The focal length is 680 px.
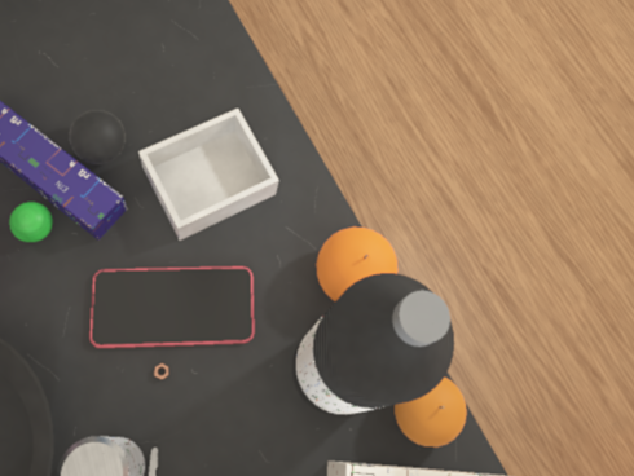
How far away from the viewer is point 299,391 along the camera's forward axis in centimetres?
67.3

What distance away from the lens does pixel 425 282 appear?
5.001 feet

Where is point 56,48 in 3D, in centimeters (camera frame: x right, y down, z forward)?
(-29.6, -21.5, 75.1)

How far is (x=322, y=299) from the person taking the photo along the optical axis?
2.346 ft

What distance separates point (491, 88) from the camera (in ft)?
5.54

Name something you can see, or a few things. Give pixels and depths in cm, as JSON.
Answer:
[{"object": "box", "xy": [40, 163], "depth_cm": 67.0}, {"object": "bottle", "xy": [375, 347], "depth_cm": 43.4}, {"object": "tray", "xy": [208, 173], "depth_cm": 73.2}]

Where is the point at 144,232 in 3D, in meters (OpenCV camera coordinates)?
(-0.180, -0.007, 0.708)

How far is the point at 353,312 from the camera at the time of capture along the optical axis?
1.492 ft

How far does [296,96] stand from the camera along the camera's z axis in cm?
160.8

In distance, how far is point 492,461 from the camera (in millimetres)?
695

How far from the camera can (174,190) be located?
0.72 metres

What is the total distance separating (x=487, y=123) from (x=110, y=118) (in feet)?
3.83
